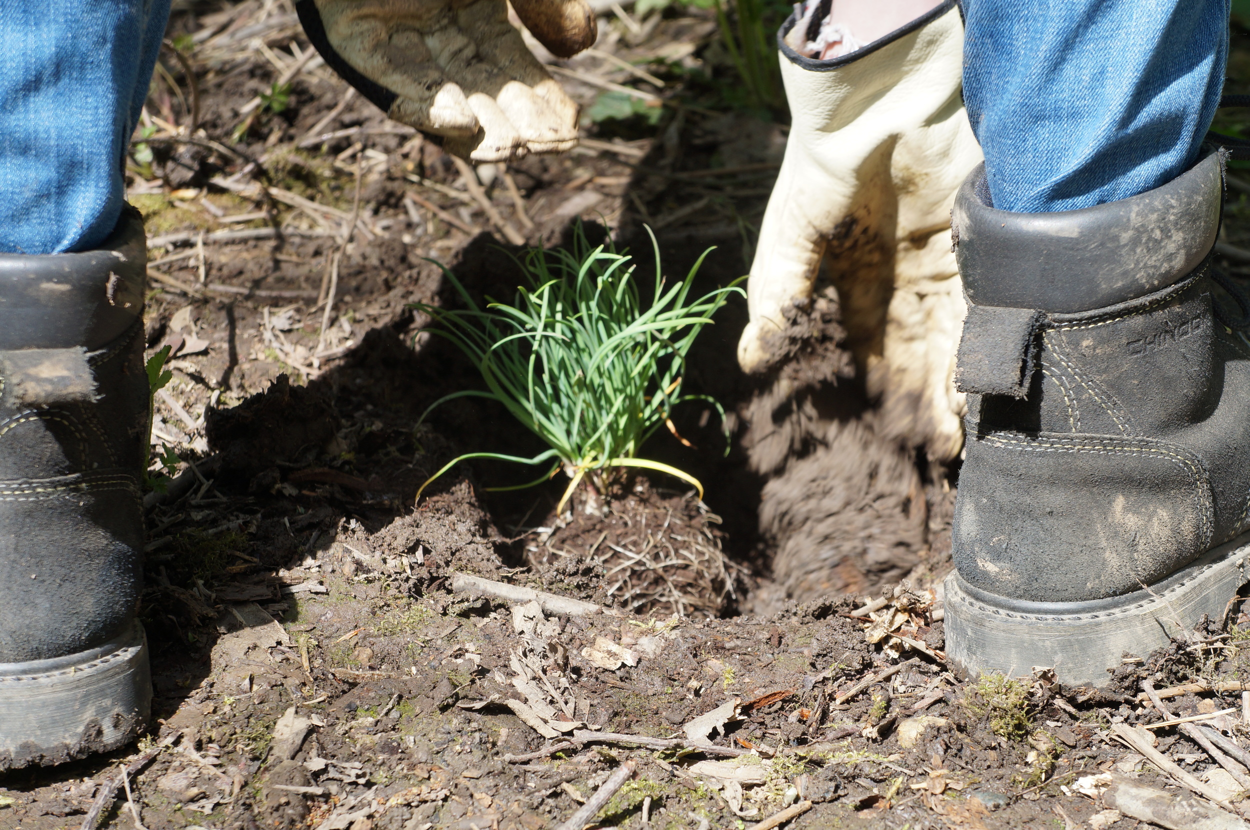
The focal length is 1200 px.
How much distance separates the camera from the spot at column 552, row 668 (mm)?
about 440 mm
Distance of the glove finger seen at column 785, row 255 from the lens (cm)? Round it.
about 54 cm
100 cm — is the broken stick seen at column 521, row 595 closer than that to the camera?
yep
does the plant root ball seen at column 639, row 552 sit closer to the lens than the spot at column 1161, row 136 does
nope
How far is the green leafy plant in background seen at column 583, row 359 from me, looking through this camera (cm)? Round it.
about 55 cm
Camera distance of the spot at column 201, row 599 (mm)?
about 450 mm
